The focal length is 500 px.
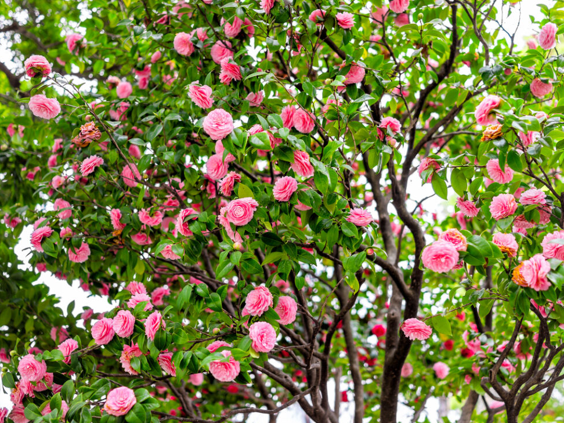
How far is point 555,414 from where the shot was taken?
275 inches

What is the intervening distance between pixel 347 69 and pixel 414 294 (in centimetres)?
107

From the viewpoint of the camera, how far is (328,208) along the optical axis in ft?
5.44

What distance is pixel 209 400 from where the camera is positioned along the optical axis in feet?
11.5

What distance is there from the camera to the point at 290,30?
6.55ft

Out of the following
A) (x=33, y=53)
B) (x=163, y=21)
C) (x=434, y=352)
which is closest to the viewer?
(x=163, y=21)

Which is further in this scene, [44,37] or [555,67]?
[44,37]

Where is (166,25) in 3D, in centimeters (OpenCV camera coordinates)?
(-54, -88, 234)

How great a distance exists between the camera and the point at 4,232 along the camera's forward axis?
3030mm

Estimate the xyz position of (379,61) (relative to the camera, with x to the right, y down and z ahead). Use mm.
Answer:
(400, -619, 2032)

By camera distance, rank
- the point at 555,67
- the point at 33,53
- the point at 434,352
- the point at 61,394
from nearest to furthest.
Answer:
the point at 61,394 → the point at 555,67 → the point at 434,352 → the point at 33,53

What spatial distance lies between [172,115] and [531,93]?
1.50 m

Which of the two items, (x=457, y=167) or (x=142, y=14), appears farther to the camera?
(x=142, y=14)

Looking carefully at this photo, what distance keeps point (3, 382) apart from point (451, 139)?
263cm

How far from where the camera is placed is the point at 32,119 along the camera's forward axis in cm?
312

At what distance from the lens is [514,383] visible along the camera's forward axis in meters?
1.96

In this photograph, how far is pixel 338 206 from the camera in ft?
5.37

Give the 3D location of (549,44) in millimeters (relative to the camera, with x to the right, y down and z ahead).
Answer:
(1124, -703, 2069)

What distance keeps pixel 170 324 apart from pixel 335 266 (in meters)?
1.27

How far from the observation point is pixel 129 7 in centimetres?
262

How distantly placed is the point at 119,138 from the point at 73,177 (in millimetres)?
422

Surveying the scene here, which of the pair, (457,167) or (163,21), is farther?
(163,21)

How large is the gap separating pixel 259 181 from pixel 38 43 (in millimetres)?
2354
